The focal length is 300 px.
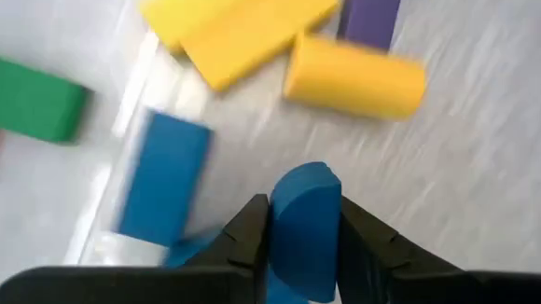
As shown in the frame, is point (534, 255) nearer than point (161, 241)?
No

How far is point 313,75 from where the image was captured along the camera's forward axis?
0.131 meters

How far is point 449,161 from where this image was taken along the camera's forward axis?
0.572ft

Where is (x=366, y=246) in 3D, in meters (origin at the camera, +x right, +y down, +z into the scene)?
(0.022, 0.021, 0.068)

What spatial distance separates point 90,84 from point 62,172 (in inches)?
1.78

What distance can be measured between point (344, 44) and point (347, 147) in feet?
0.177

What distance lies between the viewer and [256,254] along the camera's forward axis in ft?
0.215

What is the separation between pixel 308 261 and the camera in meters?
0.086

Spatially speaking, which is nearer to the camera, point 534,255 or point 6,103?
point 6,103

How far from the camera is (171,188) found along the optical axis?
13.8cm

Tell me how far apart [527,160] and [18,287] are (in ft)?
0.773

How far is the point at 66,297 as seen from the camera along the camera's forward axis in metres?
0.035

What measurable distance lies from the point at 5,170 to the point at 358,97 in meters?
0.169

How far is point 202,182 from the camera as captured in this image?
15.4 cm

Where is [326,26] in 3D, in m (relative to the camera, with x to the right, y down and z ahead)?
(0.028, -0.064, 0.155)

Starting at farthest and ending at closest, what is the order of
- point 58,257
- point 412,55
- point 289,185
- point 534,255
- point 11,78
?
point 534,255
point 412,55
point 58,257
point 11,78
point 289,185

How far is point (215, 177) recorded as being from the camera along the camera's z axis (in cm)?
15.4

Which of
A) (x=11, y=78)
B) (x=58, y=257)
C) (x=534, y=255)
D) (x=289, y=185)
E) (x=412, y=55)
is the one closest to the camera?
(x=289, y=185)

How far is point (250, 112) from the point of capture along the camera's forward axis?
0.155 meters

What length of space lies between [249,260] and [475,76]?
175 millimetres

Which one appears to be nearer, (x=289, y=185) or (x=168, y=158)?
(x=289, y=185)

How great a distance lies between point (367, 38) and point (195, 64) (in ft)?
0.269

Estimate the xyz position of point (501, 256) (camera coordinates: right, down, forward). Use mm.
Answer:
(141, 64, 185)
